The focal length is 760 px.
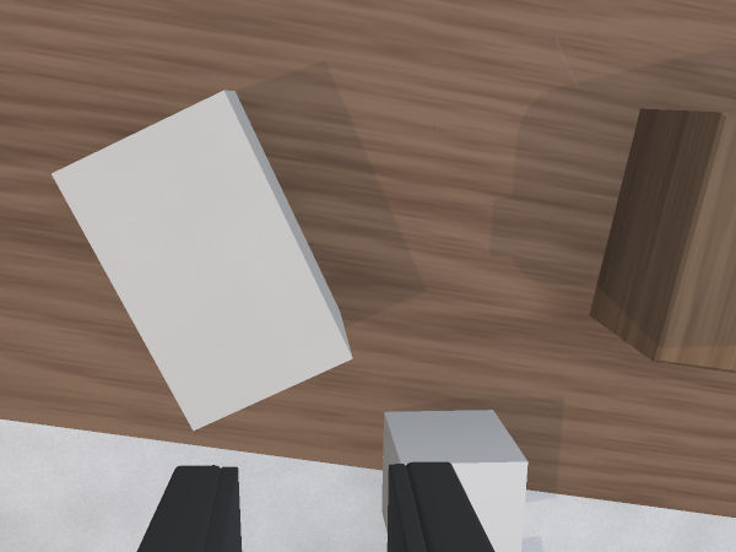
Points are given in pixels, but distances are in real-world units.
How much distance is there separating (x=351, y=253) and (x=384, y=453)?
0.222 feet

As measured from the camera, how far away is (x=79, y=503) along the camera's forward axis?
0.806 feet

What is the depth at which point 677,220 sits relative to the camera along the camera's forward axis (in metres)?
0.205

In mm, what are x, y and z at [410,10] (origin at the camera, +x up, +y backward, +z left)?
(77, -221, -12)

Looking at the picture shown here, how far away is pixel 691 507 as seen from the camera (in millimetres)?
271

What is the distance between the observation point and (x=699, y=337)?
0.205 meters

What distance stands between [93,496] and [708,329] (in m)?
0.194

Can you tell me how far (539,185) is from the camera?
0.780 ft

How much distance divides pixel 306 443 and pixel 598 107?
140mm

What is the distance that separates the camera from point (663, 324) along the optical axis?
0.672 feet

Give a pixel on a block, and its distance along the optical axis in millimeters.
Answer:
(207, 259), 186 millimeters

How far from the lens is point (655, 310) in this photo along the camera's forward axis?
209mm

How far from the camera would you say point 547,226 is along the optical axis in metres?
0.241

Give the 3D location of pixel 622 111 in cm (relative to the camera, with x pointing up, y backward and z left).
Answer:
(5.0, -23.5, -7.7)
